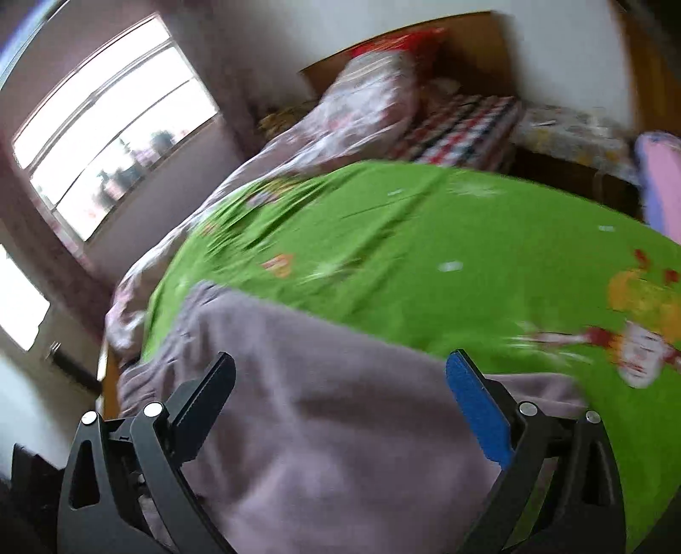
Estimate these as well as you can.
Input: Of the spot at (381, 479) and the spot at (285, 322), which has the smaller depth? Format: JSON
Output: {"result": "spot at (381, 479)"}
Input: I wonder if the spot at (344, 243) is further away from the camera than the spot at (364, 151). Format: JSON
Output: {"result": false}
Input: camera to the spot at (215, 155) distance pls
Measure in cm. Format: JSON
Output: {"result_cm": 193.7}
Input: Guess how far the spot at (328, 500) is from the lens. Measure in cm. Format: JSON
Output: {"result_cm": 10.1}
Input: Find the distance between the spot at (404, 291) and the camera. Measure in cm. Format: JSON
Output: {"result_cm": 22.4}
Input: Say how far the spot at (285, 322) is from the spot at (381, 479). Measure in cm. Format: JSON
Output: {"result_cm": 12.1}
